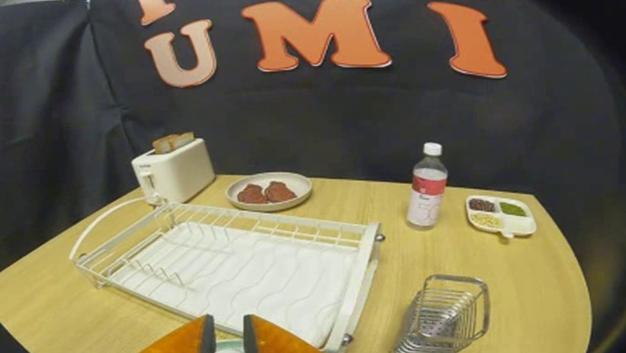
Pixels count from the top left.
The dish rack @ column 230, row 265 — depth? 434 mm
Depth reading at the spot at pixel column 256, row 216? 488 mm
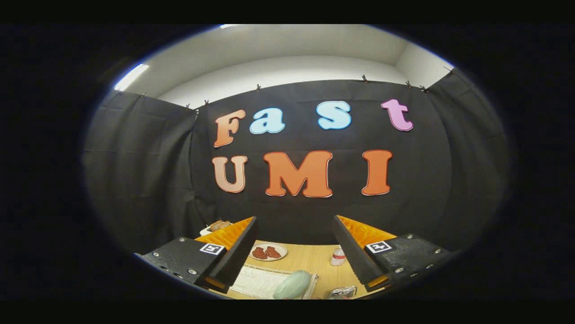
The spot at pixel column 232, row 83 — depth? 1035 mm
Depth reading at the small bottle @ column 338, row 257? 420 mm
